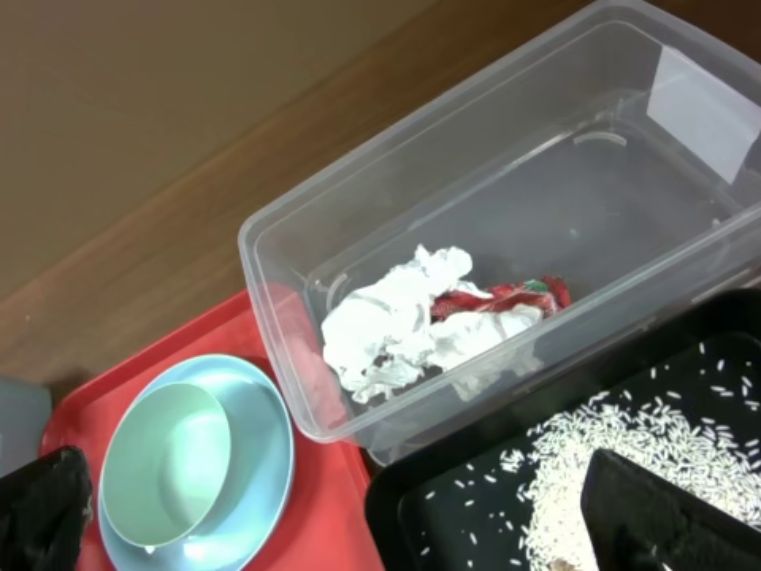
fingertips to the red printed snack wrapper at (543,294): 288 mm
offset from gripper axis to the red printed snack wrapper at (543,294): 137 mm to the right / 78 mm down
